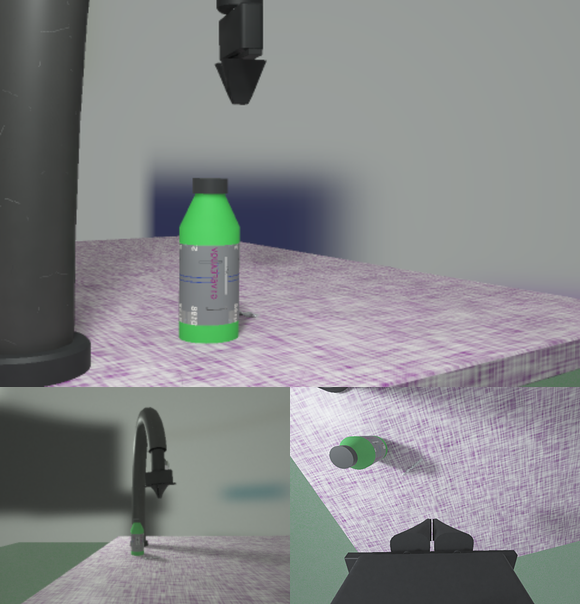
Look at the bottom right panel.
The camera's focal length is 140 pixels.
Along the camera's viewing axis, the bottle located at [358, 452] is 21 centimetres out.
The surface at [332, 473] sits 33 centimetres from the camera.
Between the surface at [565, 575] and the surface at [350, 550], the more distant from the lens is the surface at [565, 575].
